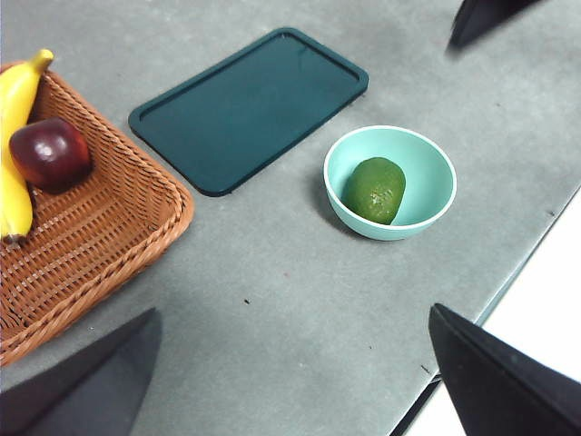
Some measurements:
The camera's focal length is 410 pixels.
**In which direction and by how much should the end effector translate sideways to align with the avocado @ (374, 190)?
A) 6.9 centimeters to the left
B) 6.9 centimeters to the right**
B) 6.9 centimeters to the right

**Does the ray from the fingers go within 3 centimeters of the flat dark tray @ (249, 107)?
A) No
B) Yes**
A) No

**What is the fingertip distance to the dark round fruit @ (49, 153)?
A) 8.2 centimeters
B) 16.7 centimeters
C) 4.0 centimeters
D) 34.1 centimeters**
D) 34.1 centimeters

**alignment move for the banana @ (15, 98)?
A) 27.6 centimeters to the right and 4.0 centimeters down
B) 27.6 centimeters to the right and 4.0 centimeters up
C) 27.6 centimeters to the left and 4.0 centimeters down
D) 27.6 centimeters to the left and 4.0 centimeters up**
D) 27.6 centimeters to the left and 4.0 centimeters up

**Lateral offset, tool tip to the basket @ (86, 236)?
A) 19.7 centimeters to the left
B) 19.7 centimeters to the right**
A) 19.7 centimeters to the left

**Along the line the hand is pointing, how far ahead of the fingertips does the flat dark tray @ (249, 107) lie?
A) 23.7 centimeters
B) 8.2 centimeters
C) 13.9 centimeters
D) 40.3 centimeters**
D) 40.3 centimeters

